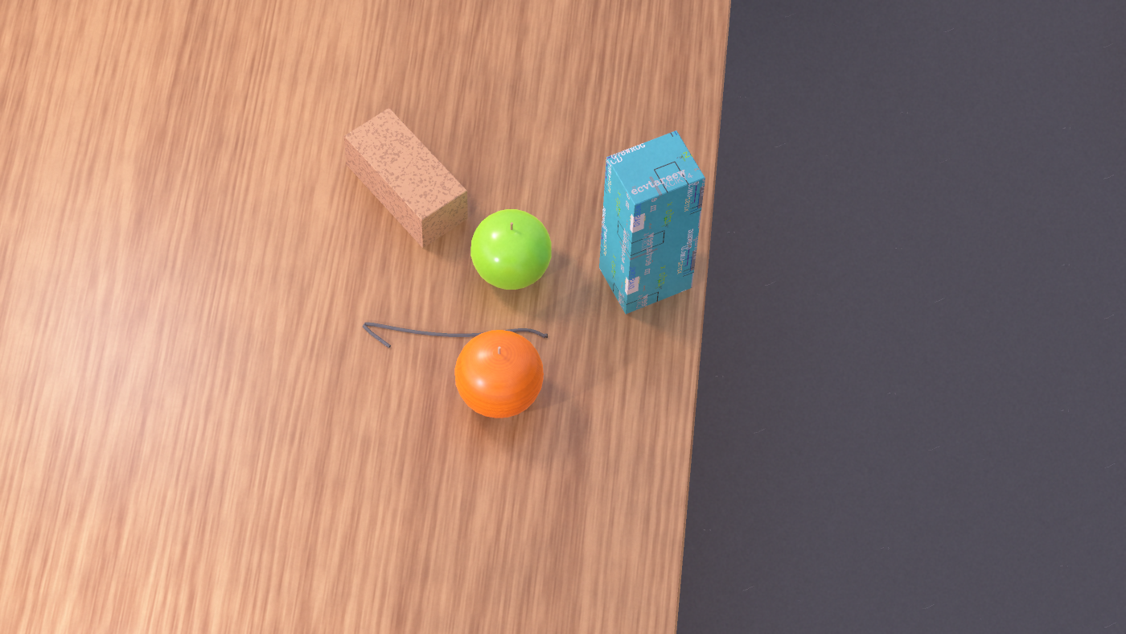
real distance the box at x=406, y=177 to the surface at x=1120, y=547 (feet): 3.7
d(the surface at x=400, y=203, the surface at x=257, y=307) (feet): 0.6
the surface at x=400, y=203 range from camera (feet): 8.9
the surface at x=1120, y=547 to the box at x=406, y=177 depth separation (feet): 2.0
distance from the surface at x=718, y=267 to the surface at x=669, y=237 (feet): 3.0
the surface at x=257, y=307 distance from lens (feet): 8.8
Distance (the surface at x=895, y=526, the surface at x=521, y=246) (feet): 2.9
the surface at x=669, y=237 camera range (feet): 8.6
